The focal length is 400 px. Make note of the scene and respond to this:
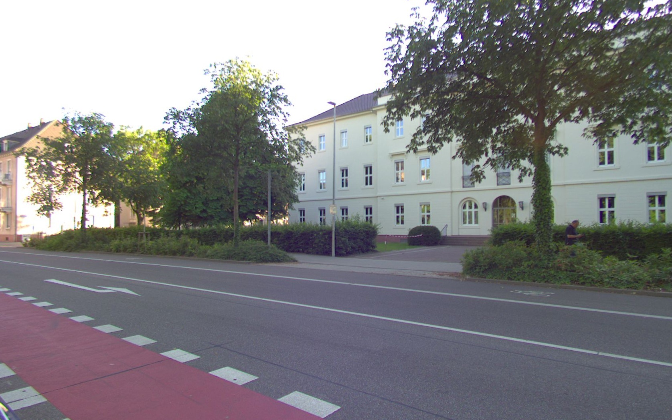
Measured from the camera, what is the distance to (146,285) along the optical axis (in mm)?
10118

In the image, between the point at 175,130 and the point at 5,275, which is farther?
the point at 175,130

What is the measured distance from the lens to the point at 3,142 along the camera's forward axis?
5504 cm

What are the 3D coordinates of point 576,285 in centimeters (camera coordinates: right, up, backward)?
(628, -191, -1068)

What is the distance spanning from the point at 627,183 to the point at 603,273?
68.5 ft

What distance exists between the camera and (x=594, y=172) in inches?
1116

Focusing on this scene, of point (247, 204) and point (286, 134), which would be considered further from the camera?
point (247, 204)

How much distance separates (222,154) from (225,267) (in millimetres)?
6305

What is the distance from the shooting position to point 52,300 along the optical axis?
26.2ft

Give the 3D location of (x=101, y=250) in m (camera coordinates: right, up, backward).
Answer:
(-16.83, -2.81, -28.09)

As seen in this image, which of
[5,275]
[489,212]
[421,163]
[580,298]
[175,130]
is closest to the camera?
[580,298]

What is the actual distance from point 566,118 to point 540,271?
4610 millimetres

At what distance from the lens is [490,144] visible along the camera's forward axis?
13.5 meters

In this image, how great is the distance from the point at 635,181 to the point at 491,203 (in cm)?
919

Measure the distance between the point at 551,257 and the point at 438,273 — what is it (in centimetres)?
410

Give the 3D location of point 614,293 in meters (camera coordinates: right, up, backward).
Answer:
(6.48, -1.91, -9.55)

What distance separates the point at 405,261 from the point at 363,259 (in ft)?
7.80

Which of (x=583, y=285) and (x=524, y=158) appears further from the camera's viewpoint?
(x=524, y=158)

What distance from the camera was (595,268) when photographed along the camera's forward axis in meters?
10.9

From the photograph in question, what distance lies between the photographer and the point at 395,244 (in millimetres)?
34860

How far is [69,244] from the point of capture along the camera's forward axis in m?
28.9

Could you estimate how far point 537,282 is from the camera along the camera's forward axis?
11.3m

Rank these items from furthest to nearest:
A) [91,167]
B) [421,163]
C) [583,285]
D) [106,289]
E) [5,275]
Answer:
[421,163], [91,167], [5,275], [583,285], [106,289]
